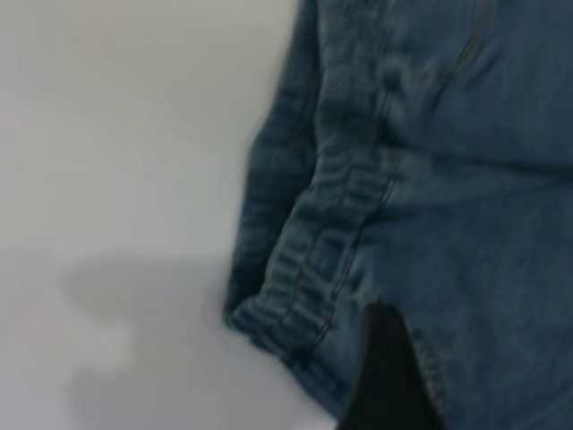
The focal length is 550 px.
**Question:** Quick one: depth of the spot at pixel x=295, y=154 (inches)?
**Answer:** ~12.5 in

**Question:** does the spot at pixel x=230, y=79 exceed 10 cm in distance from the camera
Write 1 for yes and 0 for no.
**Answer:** 1

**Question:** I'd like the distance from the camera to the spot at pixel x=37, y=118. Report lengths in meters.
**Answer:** ~0.301 m

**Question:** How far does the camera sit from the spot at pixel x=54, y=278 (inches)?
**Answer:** ~11.4 in

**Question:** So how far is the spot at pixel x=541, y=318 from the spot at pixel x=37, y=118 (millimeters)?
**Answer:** ~307 mm

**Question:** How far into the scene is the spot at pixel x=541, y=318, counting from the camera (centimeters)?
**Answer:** ~32.4 cm

